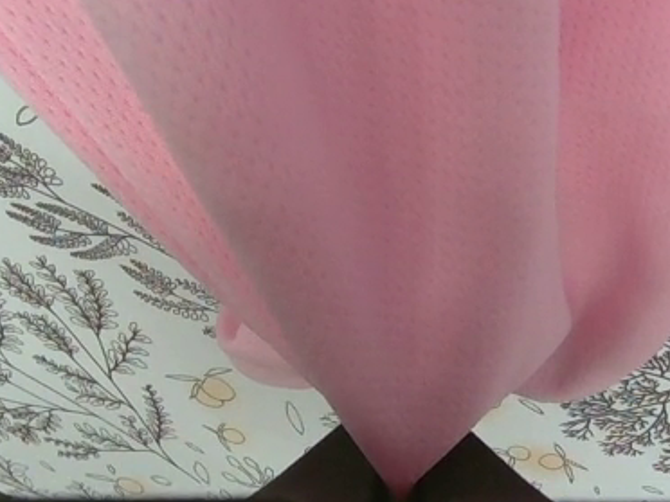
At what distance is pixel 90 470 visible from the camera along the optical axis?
0.763 ft

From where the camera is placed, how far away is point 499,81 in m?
0.096

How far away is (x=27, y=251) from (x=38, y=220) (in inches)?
0.45

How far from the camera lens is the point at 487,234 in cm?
10.4

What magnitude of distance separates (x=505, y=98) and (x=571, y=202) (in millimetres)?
29

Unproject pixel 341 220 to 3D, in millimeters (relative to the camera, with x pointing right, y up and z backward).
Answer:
(1, 4, -101)

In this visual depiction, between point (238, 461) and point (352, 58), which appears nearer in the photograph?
point (352, 58)

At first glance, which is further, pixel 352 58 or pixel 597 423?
pixel 597 423

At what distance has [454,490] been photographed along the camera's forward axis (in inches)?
3.11

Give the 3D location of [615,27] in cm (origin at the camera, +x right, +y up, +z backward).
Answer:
(4.1, 3.3, -10.2)

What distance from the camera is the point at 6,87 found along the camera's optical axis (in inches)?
5.63

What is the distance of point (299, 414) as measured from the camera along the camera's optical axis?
0.189 metres

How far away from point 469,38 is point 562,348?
69 millimetres

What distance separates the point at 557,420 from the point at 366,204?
0.311 feet

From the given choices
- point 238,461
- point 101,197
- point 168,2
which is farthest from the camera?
point 238,461

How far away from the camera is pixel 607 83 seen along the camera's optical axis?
4.17 inches

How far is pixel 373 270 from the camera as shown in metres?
0.104

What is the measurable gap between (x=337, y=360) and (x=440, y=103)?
40 millimetres

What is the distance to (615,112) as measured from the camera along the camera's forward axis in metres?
0.108

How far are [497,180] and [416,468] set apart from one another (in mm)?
43

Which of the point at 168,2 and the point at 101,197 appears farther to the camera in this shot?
the point at 101,197

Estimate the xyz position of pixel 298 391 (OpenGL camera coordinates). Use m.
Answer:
(-0.009, -0.036, -0.183)

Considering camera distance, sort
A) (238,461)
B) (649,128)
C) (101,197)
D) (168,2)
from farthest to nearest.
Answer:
(238,461)
(101,197)
(649,128)
(168,2)
